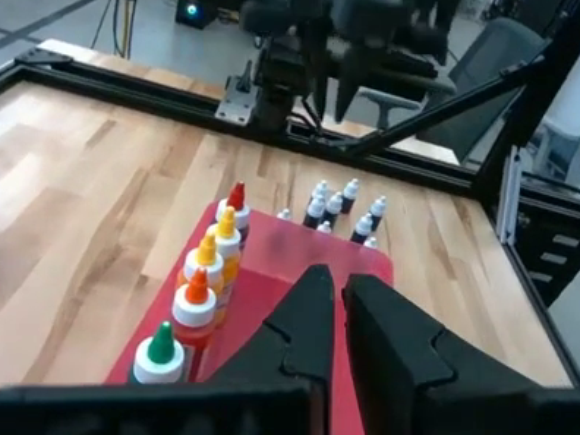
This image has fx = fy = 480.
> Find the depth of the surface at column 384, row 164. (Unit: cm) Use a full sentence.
The surface at column 384, row 164 has a depth from the camera of 74.1 centimetres.
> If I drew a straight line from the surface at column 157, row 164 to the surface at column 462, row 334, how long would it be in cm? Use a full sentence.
distance from the surface at column 157, row 164 to the surface at column 462, row 334 is roughly 41.1 centimetres
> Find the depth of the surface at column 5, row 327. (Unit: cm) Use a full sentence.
The distance from the camera to the surface at column 5, row 327 is 36.9 centimetres.
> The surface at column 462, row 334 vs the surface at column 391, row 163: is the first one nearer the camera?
yes
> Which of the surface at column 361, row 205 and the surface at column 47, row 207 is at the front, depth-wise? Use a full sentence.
Between the surface at column 361, row 205 and the surface at column 47, row 207, the one closer to the camera is the surface at column 47, row 207.
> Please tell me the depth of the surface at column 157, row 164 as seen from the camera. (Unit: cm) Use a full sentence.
The camera is separated from the surface at column 157, row 164 by 60.1 centimetres.
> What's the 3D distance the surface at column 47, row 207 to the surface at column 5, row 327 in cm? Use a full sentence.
The real-world distance between the surface at column 47, row 207 and the surface at column 5, row 327 is approximately 15.3 centimetres.
